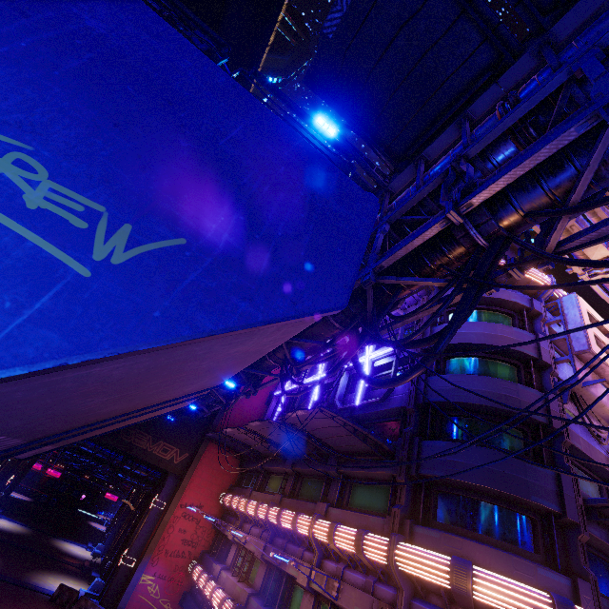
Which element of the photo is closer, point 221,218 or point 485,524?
point 221,218

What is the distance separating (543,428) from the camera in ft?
38.9

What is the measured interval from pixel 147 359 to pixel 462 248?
6.42m

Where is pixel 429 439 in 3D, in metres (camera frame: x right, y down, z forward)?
(5.33, 5.74, 12.98)

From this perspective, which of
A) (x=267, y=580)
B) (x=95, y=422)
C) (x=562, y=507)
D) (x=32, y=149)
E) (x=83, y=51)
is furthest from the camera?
(x=267, y=580)

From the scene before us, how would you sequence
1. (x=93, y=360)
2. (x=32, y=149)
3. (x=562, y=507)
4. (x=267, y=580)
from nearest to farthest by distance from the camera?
(x=93, y=360) < (x=32, y=149) < (x=562, y=507) < (x=267, y=580)

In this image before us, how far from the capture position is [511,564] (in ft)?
29.7

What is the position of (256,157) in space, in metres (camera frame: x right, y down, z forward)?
(-0.71, -2.17, 4.50)

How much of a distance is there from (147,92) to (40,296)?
3.04m

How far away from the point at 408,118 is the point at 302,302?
28.1 feet

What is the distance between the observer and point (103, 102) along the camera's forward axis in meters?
3.53

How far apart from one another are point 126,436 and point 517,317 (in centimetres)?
2976

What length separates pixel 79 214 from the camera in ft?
9.51

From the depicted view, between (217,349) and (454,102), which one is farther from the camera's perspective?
(454,102)

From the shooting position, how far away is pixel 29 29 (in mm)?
3414

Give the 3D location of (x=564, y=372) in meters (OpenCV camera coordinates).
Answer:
(12.32, 3.22, 14.41)

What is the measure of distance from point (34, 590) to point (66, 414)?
91.9 ft

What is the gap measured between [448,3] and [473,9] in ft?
1.97

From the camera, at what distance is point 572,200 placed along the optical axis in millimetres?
4969

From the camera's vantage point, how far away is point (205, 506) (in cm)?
2503

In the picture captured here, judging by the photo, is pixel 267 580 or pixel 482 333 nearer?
pixel 482 333

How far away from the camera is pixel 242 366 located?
263 inches

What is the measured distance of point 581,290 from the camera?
2702 inches
